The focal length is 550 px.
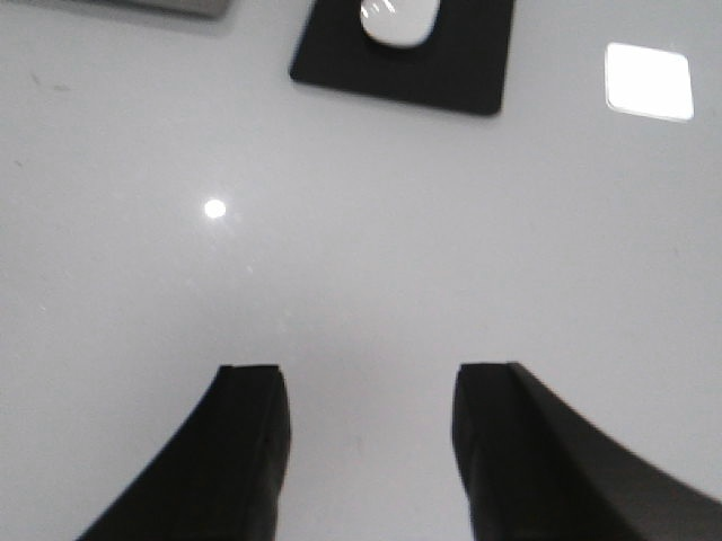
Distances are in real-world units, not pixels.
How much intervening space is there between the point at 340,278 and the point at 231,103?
159 mm

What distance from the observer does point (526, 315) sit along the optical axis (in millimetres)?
350

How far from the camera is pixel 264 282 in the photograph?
346 mm

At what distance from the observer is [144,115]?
395 millimetres

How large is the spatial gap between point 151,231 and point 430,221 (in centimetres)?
18.2

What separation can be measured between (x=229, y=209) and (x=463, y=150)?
6.74 inches

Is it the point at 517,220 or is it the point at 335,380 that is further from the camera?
the point at 517,220

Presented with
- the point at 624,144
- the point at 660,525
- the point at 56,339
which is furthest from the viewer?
the point at 624,144

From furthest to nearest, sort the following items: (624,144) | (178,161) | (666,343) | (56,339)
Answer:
1. (624,144)
2. (178,161)
3. (666,343)
4. (56,339)

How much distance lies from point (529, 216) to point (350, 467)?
0.203 metres

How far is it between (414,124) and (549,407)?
0.342 metres

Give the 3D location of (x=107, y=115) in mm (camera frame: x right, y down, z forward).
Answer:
(-175, -100, 392)

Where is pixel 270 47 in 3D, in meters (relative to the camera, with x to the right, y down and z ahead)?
(-0.067, -0.162, 0.432)

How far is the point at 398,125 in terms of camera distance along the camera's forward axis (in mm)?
409

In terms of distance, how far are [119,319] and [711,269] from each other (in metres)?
0.381

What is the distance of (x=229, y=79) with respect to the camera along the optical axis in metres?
0.415

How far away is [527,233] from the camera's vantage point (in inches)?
14.82

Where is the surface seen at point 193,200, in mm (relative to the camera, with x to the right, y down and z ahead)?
(-108, -38, 368)

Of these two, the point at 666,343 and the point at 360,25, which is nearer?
the point at 666,343

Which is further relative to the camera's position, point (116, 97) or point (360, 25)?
point (360, 25)

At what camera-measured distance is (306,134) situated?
399 millimetres

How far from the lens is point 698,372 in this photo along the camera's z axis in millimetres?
342

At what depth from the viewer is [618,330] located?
1.149 feet
